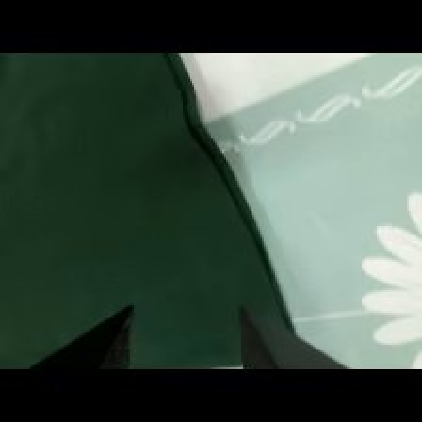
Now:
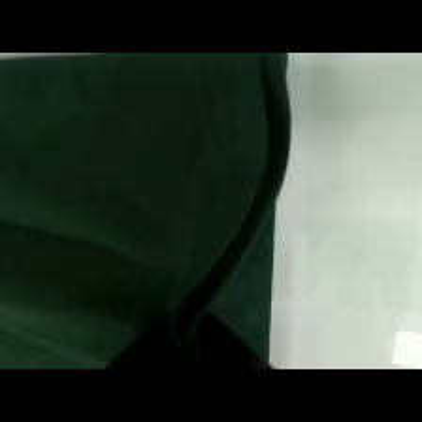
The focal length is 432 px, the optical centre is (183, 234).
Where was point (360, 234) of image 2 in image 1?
out of view
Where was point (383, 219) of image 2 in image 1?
out of view
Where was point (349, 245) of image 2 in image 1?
out of view
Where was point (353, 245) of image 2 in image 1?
out of view
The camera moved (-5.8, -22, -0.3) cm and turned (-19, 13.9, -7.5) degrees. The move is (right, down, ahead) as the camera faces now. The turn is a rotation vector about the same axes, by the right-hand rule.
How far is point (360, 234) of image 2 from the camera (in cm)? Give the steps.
Same point in image 1: out of view, so can't triangulate
Estimated depth ~ 18.5 cm
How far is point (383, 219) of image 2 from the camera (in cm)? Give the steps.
Same point in image 1: out of view, so can't triangulate
Estimated depth ~ 17.9 cm
